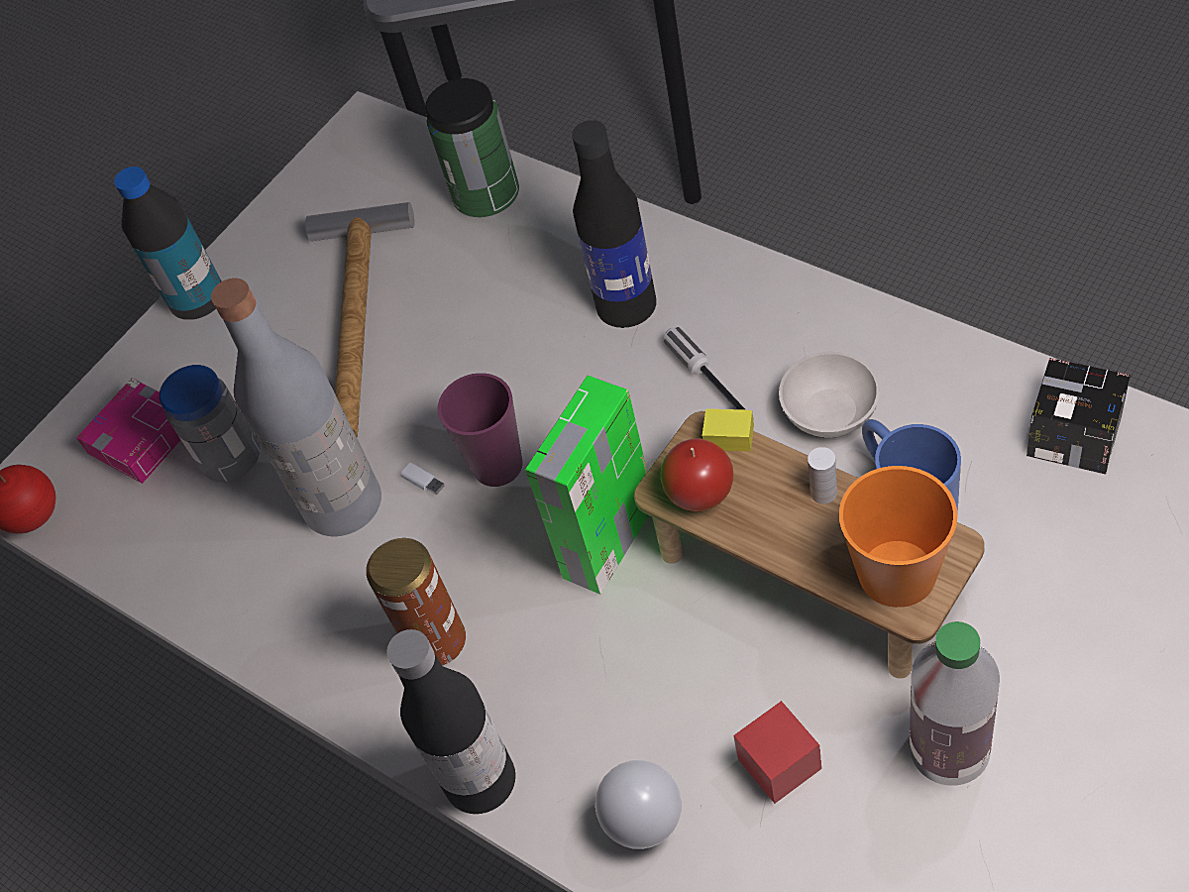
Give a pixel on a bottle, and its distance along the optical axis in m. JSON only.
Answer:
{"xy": [953, 706], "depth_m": 1.095}

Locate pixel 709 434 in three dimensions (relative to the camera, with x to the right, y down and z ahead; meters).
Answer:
(0.096, -0.009, 1.296)

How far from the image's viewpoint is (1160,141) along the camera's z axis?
2391 millimetres

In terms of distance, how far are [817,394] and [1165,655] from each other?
378 mm

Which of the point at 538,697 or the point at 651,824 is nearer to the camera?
the point at 651,824

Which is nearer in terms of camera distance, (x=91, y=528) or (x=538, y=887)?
(x=91, y=528)

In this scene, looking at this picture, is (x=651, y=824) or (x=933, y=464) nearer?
(x=651, y=824)

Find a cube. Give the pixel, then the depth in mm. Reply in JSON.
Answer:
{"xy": [778, 751], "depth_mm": 1190}

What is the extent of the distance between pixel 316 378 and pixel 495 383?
17.0 centimetres

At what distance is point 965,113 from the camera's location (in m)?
2.488

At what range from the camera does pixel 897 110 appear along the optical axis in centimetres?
251.5

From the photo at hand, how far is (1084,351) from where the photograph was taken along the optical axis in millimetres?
2193

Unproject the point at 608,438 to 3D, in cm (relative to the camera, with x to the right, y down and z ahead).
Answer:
(1.1, -0.6, 124.6)

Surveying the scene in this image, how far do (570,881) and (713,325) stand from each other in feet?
1.815

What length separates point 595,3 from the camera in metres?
2.779

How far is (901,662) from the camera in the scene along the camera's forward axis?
1.235 m

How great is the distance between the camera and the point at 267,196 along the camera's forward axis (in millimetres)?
1691

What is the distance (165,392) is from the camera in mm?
1401

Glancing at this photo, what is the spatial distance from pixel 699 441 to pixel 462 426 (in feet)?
0.834
